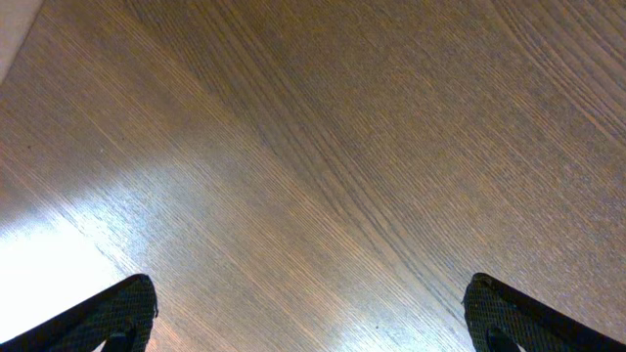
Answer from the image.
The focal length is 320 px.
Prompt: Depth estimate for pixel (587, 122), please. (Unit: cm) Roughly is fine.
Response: 20 cm

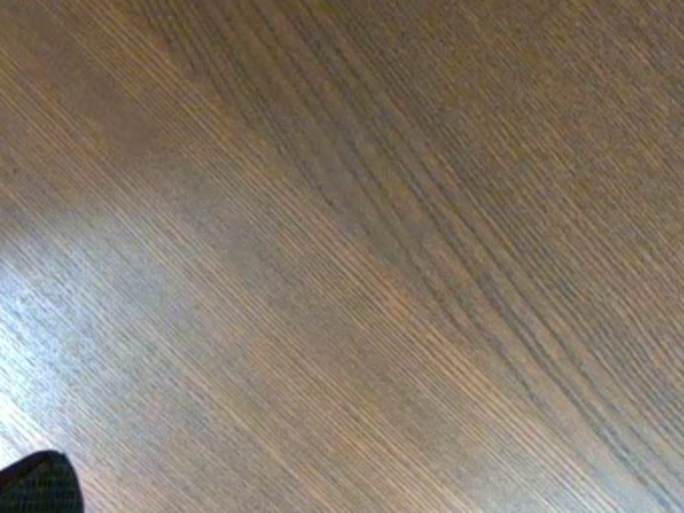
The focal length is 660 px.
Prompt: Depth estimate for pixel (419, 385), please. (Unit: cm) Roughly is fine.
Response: 26 cm

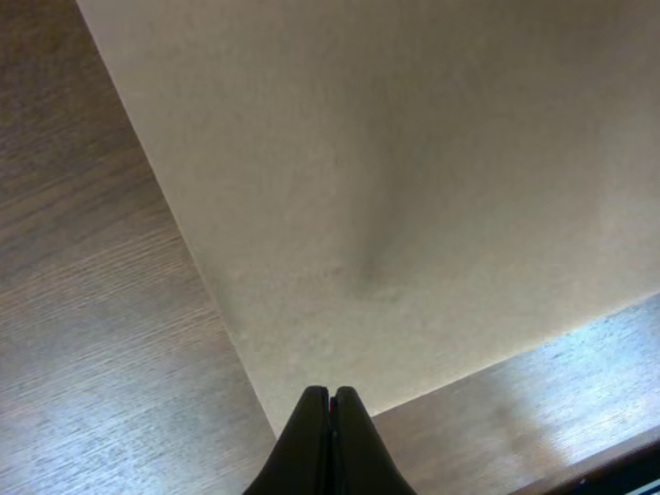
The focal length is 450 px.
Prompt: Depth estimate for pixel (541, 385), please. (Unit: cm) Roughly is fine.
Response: 30 cm

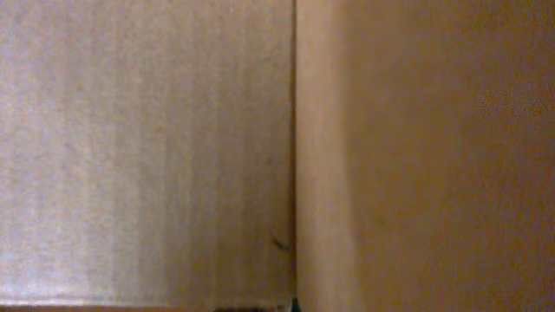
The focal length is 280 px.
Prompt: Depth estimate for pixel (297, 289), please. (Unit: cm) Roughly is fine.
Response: 6 cm

